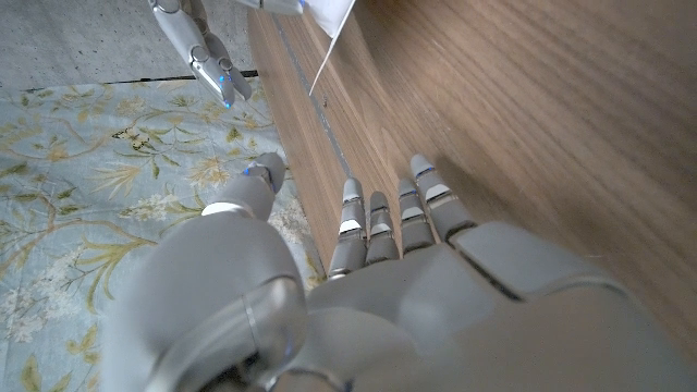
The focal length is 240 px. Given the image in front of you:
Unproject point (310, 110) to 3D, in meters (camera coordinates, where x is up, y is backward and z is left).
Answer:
(0.157, -0.452, 0.060)

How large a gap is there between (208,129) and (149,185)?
21.5 centimetres

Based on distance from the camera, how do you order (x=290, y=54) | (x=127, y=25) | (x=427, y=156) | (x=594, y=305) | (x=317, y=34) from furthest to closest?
(x=127, y=25) > (x=290, y=54) > (x=317, y=34) > (x=427, y=156) > (x=594, y=305)

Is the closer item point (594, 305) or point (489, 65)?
point (594, 305)

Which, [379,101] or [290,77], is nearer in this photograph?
[379,101]

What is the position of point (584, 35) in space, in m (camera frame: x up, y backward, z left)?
(0.074, -0.117, -0.116)

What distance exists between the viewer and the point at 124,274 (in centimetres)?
42.9

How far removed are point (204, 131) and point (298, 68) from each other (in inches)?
14.88

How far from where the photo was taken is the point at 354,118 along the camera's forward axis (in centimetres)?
31.9

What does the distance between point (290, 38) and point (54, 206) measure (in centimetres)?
55.5

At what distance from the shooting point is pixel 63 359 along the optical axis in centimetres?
35.8

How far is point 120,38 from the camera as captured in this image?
0.738 m

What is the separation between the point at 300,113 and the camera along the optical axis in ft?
1.663

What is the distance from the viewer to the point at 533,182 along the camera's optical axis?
0.483 ft

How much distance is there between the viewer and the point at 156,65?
80.4 centimetres

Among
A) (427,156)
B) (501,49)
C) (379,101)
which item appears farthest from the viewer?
(379,101)

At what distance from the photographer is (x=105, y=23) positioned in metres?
0.705

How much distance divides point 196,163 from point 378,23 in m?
0.556

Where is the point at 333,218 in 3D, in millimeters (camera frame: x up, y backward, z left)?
(-27, -444, 17)

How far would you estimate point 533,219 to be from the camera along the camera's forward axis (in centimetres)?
15.1

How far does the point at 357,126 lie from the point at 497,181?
187 mm

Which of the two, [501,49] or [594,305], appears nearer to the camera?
[594,305]

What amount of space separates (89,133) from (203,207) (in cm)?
35.5
